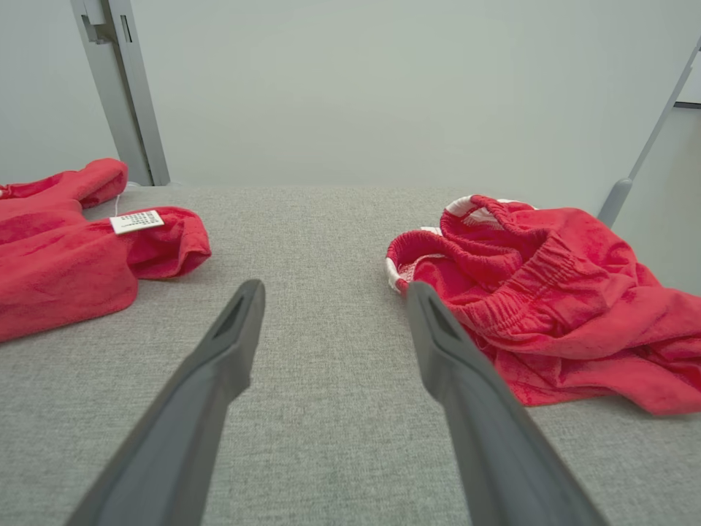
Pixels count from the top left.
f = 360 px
**Question:** which is deeper the garment at (1, 271) or the grey post at (115, 88)
**Answer:** the grey post

**Question:** Along the viewing direction, how far away is the spot at pixel (458, 310)? Measure in centimeters. No need to be exact. Say it as you would aloud.
**Answer:** eighteen centimetres

**Question:** Let me know whether the spot at pixel (71, 376) is farther from the camera than 9 centimetres. (Y/N)
**Answer:** Y

**Question:** Estimate the distance from the camera to the spot at pixel (531, 191). Measure in centimeters. No need to be exact. Say it as you would aloud.
**Answer:** seventy-nine centimetres

**Question:** please estimate depth for the spot at pixel (458, 148)
Measure in centimeters. No need to be exact. Say it as you would aloud.
**Answer:** seventy centimetres

**Question:** When you look at this picture and think about how far things are from the camera, which would you say is nearer, the spot at pixel (452, 345) or the spot at pixel (358, 299)?
**Answer:** the spot at pixel (452, 345)

**Question:** Tell me how far it is between the grey post at (115, 88) and the garment at (1, 271). Measure in centimeters. No need to be exact. Say it as you would aloud.
**Answer:** forty-nine centimetres

